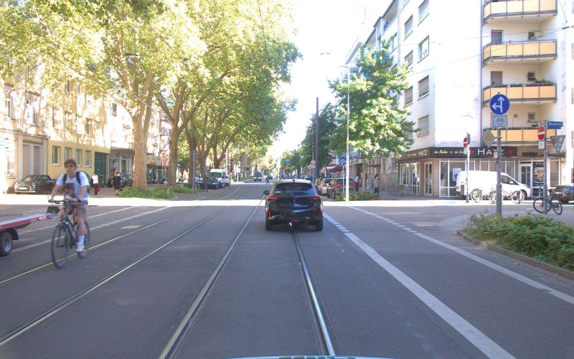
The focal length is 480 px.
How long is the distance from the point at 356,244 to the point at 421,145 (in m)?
27.1

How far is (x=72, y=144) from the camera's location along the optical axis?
4929 centimetres

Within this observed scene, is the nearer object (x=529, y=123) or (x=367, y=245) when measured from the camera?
(x=367, y=245)

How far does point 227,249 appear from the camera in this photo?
10502mm

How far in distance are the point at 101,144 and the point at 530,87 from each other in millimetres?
46241

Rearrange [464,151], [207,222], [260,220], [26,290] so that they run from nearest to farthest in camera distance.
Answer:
1. [26,290]
2. [207,222]
3. [260,220]
4. [464,151]

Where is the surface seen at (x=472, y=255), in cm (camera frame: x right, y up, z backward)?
(377, -157, -1007)

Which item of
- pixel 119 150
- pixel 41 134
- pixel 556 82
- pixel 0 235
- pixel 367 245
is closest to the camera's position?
pixel 0 235

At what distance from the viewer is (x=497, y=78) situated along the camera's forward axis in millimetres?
33916

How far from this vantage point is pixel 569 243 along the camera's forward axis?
9.23 meters

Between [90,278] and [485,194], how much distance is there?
26387 mm

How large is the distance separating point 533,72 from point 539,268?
2936 centimetres

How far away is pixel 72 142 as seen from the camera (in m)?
49.2

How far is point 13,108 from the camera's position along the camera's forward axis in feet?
127

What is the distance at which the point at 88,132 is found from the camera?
54396 millimetres

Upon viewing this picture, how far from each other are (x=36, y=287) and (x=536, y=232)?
927cm

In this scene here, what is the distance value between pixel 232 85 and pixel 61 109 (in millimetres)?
16645

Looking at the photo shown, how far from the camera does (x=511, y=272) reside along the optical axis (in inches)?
333

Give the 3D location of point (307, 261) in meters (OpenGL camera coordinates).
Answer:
(0.29, -1.48, -8.86)

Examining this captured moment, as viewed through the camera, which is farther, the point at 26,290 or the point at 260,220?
the point at 260,220

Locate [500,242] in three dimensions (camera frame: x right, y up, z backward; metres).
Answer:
(4.84, -1.46, -11.20)

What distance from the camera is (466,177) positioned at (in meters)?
31.6

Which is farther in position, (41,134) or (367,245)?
(41,134)
